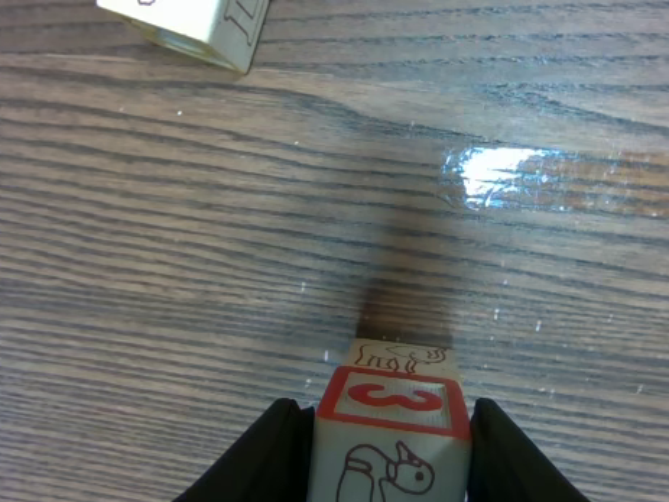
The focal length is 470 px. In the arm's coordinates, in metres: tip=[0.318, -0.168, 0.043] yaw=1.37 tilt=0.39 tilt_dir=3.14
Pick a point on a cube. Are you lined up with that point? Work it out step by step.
Cube: pixel (392, 431)
Spot straight below the gripper: (368, 427)
Offset right in the image ≈ 0.005 m
Offset up in the image ≈ 0.003 m
Image right, in the arm's axes = (cos(yaw), sin(yaw)) = (cos(1.37), sin(1.37)) = (0.199, 0.980)
Image up, in the arm's axes = (-sin(yaw), cos(yaw)) = (-0.980, 0.199)
Move = offset right × image right + offset up × image up = 0.005 × (0.199, 0.980) + 0.003 × (-0.980, 0.199) = (-0.002, 0.005) m
New position = tip + move = (0.318, -0.168) + (-0.002, 0.005) = (0.316, -0.163) m
Distance to move = √((-0.002)² + 0.005²) = 0.005 m
Lined up (within 0.02 m)? 0.005 < 0.02, so yes
